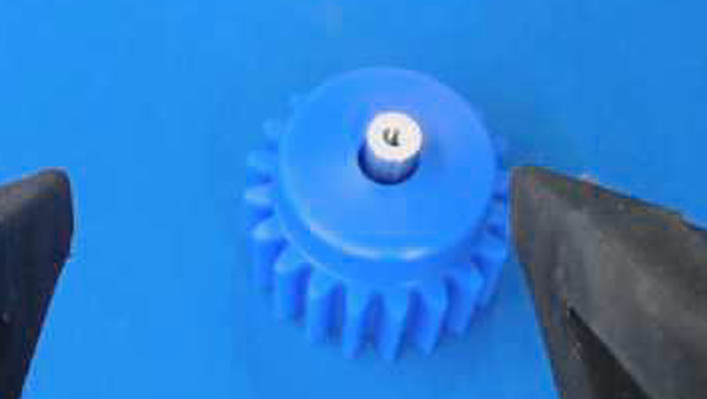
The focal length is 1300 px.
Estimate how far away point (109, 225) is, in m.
0.329
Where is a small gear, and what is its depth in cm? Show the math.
Location: (375, 199)
Opposite edges: (376, 69), (376, 343)
Span in the image = 343 - 69 = 274 px
True span ≈ 6.5 cm
Depth = focal length · true span / span in the image = 1300 · 6.5 / 274 = 30.8 cm
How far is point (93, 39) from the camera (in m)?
0.356
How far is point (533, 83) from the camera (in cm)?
35.4
